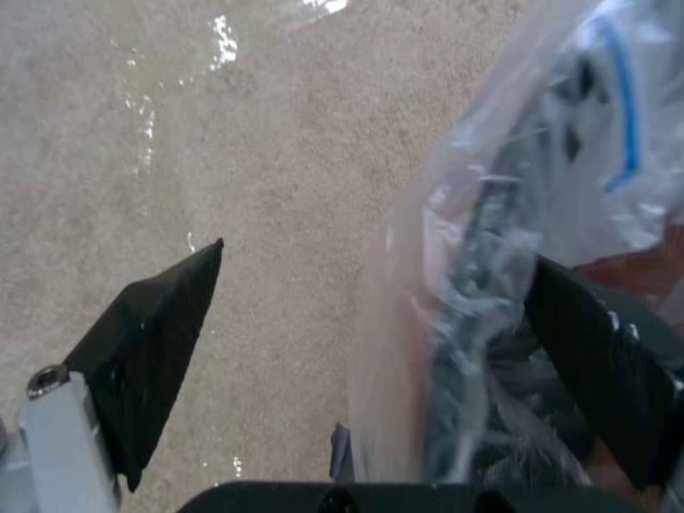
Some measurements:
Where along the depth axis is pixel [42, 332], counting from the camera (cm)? I'd say 33.6 cm.
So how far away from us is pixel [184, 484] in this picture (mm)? I'd estimate 317 mm.
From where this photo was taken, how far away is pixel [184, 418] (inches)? 12.8 in from the camera.
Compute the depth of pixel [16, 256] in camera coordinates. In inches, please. Approximately 13.6 in.
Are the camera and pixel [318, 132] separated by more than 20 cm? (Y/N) Y
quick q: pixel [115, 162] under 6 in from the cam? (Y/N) N
